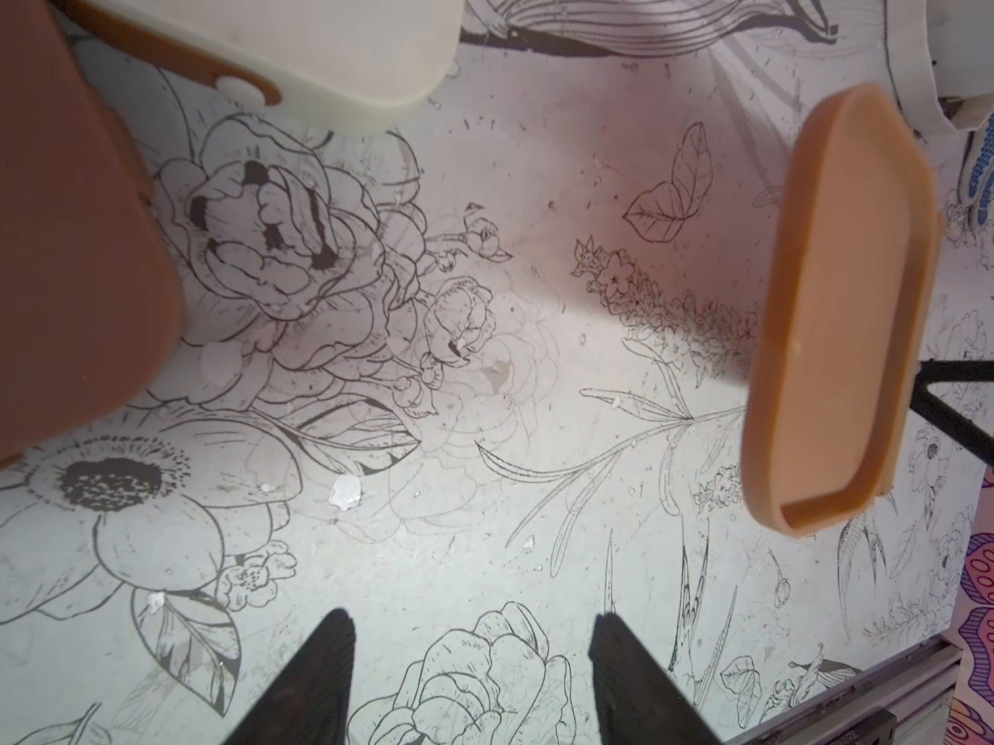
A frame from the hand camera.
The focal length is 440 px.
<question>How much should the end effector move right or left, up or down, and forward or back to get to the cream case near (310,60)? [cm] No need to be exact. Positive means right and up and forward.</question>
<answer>-4, +11, +7</answer>
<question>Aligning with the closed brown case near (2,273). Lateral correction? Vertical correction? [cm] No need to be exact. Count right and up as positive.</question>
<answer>-10, +7</answer>
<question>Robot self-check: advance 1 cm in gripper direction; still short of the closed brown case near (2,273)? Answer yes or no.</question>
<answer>yes</answer>
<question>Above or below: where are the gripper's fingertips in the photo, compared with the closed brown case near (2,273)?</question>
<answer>below</answer>
